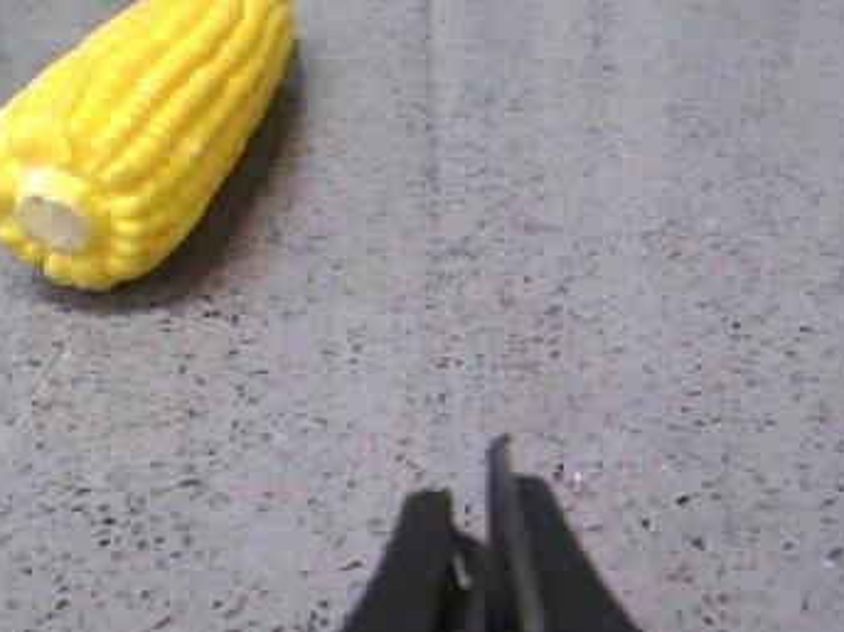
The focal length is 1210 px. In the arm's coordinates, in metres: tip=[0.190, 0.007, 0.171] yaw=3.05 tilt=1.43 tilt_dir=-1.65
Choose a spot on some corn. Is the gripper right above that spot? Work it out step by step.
Corn: at (107, 158)
Spot straight below the gripper: below the picture
Error right in the picture ≈ -0.084 m
Error up in the picture ≈ 0.158 m
Picture right, in the arm's axes = (cos(yaw), sin(yaw)) = (cos(3.05), sin(3.05)) = (-0.996, 0.091)
Picture up, in the arm's axes = (-sin(yaw), cos(yaw)) = (-0.091, -0.996)
Move = error right × picture right + error up × picture up = -0.084 × (-0.996, 0.091) + 0.158 × (-0.091, -0.996) = (0.069, -0.165) m
Target = tip + move = (0.190, 0.007) + (0.069, -0.165) = (0.259, -0.158) m
Length of the move = √(0.069² + (-0.165)²) = 0.179 m
Lined up (within 0.02 m)? 0.179 ≥ 0.02, so no
